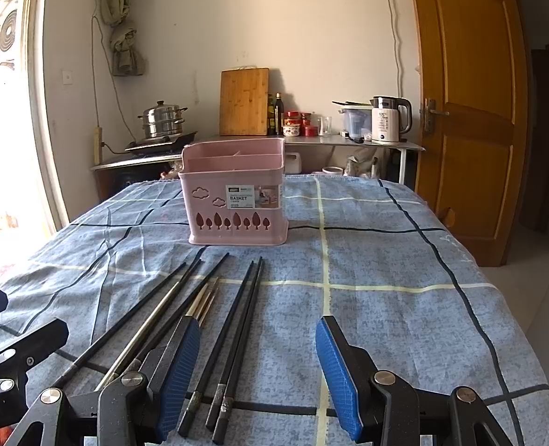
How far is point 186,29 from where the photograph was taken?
1556mm

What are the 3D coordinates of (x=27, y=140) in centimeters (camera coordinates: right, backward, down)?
(-134.6, -109.8, -50.7)

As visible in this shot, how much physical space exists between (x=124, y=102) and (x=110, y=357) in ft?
6.506

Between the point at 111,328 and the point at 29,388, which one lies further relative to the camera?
the point at 111,328

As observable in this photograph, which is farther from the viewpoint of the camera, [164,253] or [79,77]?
[79,77]

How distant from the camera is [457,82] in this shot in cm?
117.2

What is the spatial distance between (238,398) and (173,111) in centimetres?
165.9

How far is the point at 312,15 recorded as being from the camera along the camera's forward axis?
145.6 centimetres

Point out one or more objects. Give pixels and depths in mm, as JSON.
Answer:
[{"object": "kettle", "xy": [389, 120], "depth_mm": 1239}, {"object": "cutting board", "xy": [245, 102], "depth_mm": 1672}, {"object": "steel pot", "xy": [163, 120], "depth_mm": 1507}]

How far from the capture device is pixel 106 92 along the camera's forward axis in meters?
1.492

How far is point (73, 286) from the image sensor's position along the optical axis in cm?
31.3

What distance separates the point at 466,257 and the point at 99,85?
1.971 meters

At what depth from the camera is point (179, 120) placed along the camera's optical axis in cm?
154.1

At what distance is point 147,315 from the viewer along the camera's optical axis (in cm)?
26.9

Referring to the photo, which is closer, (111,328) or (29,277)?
(111,328)

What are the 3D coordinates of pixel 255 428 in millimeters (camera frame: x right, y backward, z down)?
(-11, -158, 138)

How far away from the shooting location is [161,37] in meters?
1.580

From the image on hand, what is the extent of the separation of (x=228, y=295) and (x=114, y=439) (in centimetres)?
26.1
